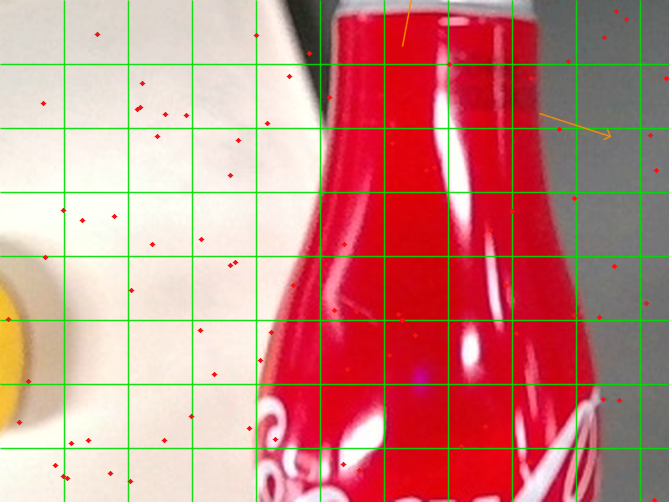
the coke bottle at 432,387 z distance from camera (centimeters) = 9.9
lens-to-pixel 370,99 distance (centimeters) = 10.4
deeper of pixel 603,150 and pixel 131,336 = pixel 131,336
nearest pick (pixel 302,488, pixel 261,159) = pixel 302,488
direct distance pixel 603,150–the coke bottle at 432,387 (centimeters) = 22.5
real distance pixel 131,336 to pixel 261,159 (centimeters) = 9.1
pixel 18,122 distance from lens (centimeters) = 33.6
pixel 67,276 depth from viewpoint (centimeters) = 34.7
